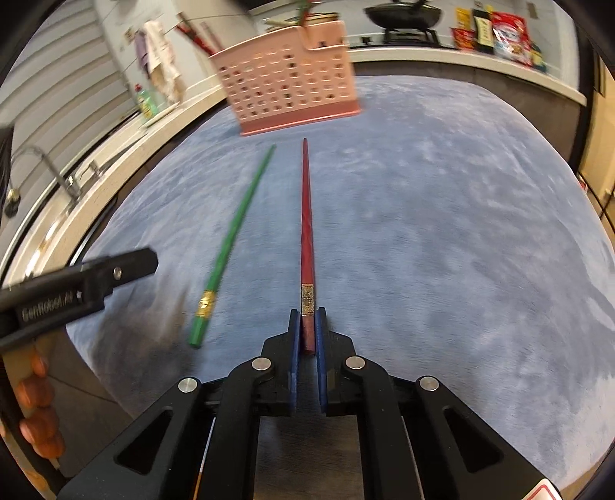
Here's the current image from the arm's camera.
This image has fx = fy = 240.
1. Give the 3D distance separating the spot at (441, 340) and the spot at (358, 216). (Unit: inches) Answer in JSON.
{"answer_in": 4.0}
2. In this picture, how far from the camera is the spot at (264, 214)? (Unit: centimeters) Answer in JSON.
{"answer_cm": 19.2}
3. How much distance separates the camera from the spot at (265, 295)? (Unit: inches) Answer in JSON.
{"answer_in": 5.7}
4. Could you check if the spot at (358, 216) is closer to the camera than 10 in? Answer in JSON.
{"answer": true}
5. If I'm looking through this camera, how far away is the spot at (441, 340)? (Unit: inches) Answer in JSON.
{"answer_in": 4.0}
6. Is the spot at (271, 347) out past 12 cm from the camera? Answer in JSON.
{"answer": false}
